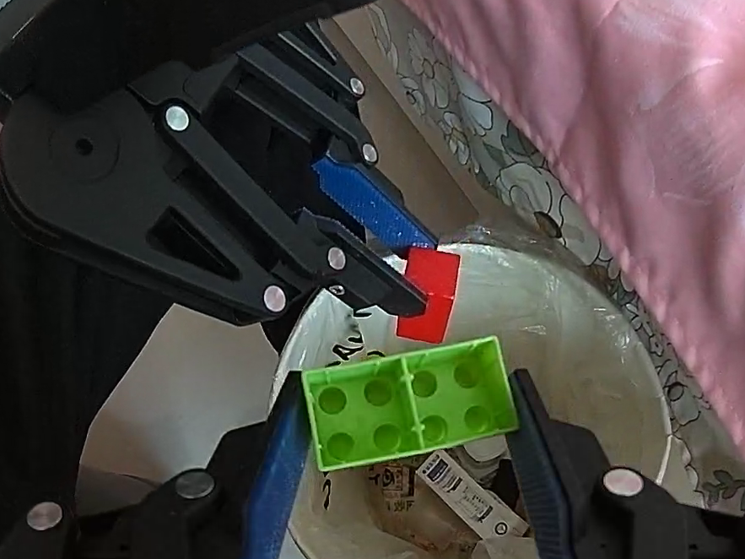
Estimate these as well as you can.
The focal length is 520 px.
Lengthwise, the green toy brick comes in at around 4.3 centimetres.
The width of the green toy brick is 2.1 centimetres.
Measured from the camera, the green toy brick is 10.8 centimetres away.
